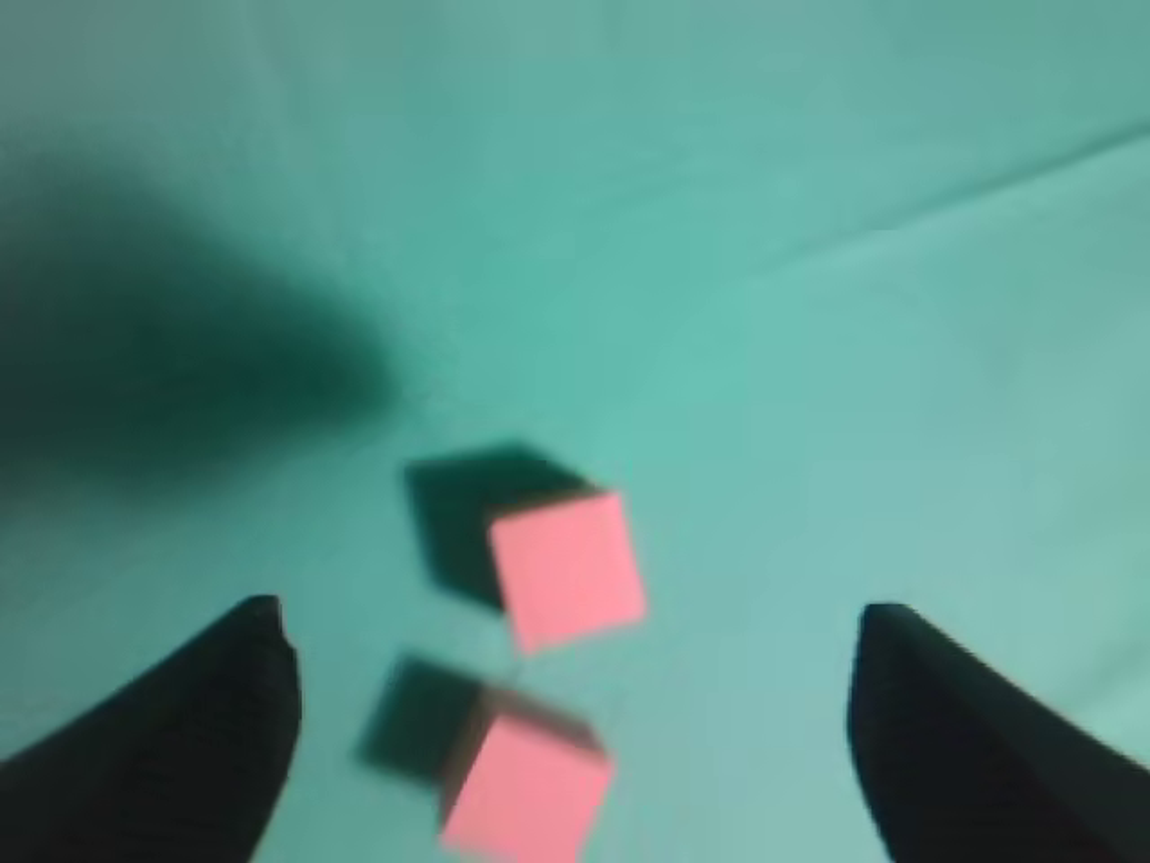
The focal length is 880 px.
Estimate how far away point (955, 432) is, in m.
0.24
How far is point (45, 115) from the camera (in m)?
0.19
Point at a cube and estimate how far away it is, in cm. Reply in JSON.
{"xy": [565, 558], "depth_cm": 19.1}
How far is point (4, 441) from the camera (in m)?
0.19
